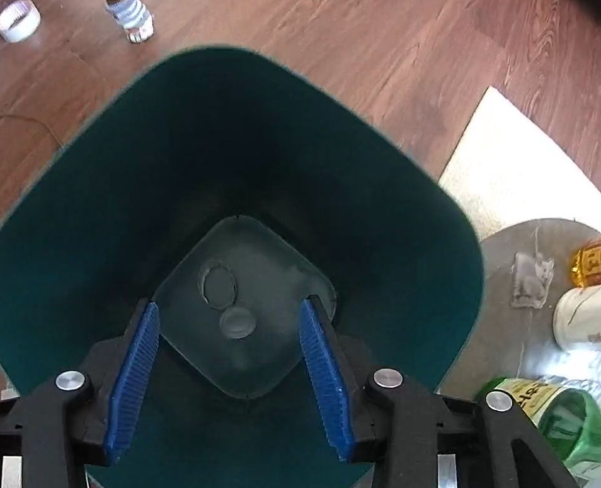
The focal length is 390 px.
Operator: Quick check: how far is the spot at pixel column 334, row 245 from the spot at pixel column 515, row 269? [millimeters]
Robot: From the spot at pixel column 334, row 245 to the spot at pixel column 515, row 269 it is 187 mm.
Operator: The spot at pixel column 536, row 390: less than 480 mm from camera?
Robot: Yes.
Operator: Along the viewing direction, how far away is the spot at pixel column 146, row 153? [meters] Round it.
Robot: From where the picture was taken, the spot at pixel column 146, row 153 is about 0.24 m away.
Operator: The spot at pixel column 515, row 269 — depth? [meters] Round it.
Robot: The spot at pixel column 515, row 269 sits 0.34 m from the camera.
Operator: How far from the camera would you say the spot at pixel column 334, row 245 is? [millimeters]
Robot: In camera coordinates, the spot at pixel column 334, row 245 has a depth of 362 mm.
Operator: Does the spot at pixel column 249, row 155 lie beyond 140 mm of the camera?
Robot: Yes.
